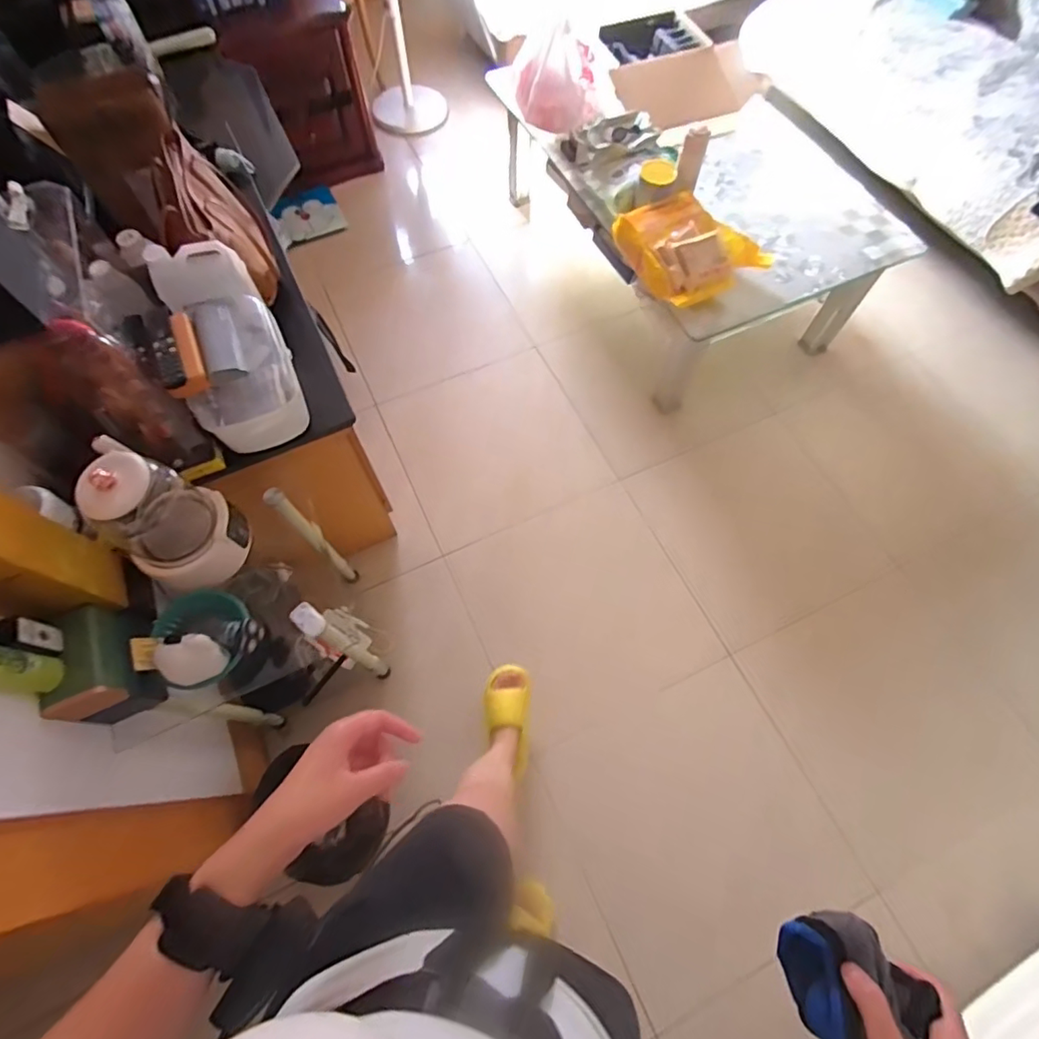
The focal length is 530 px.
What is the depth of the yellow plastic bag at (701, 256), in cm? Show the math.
Edges: (648, 294), (749, 237)
Actual size ≈ 30.8 cm
Size in the image = √((749 - 648)² + (294 - 237)²) = 116 px
Distance = focal length · actual size / size in the image = 530 · 30.8 / 116 = 140.7 cm
